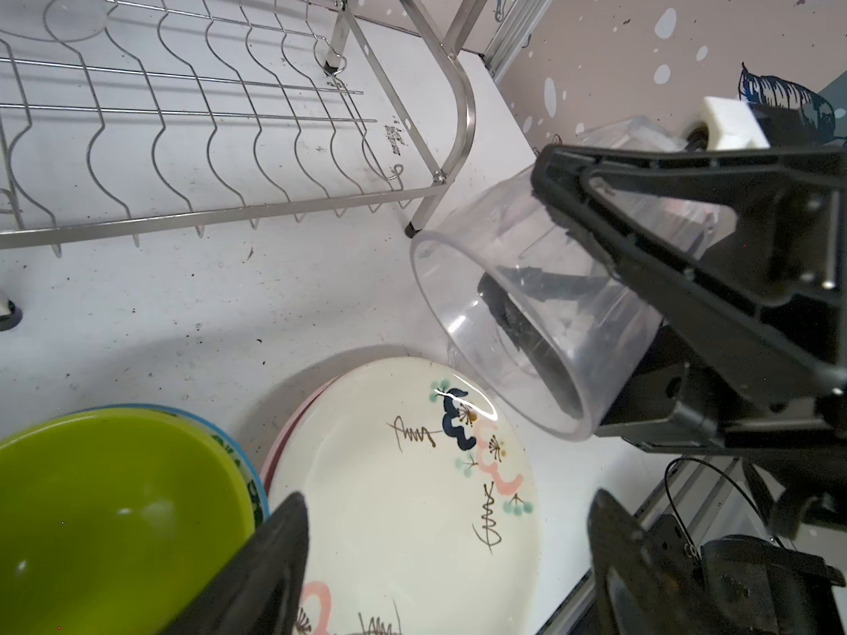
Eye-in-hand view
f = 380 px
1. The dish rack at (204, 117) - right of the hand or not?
No
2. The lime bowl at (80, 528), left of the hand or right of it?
left
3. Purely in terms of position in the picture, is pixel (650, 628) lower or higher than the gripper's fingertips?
Lower
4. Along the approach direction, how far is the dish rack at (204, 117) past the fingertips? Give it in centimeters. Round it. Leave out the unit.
32
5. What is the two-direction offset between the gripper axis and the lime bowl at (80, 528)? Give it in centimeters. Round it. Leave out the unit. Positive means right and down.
[-15, 7]
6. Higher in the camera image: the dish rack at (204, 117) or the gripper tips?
The dish rack at (204, 117)
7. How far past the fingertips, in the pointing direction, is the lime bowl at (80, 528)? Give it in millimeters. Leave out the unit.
42
